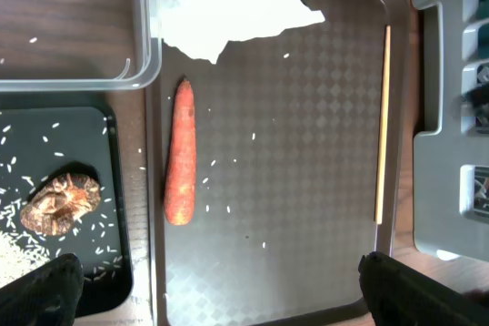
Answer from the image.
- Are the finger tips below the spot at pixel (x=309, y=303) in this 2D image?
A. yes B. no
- B. no
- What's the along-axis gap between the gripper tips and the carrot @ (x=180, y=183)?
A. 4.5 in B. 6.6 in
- B. 6.6 in
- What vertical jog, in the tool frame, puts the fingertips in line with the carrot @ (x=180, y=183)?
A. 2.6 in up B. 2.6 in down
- B. 2.6 in down
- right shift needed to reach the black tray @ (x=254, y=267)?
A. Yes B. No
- A. Yes
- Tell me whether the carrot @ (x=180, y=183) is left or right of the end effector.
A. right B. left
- B. left
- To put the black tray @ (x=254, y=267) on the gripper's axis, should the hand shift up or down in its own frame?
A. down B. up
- A. down
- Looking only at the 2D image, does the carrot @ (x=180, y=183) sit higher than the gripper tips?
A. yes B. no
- A. yes
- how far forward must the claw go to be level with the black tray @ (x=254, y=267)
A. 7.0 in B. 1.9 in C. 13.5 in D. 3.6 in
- A. 7.0 in
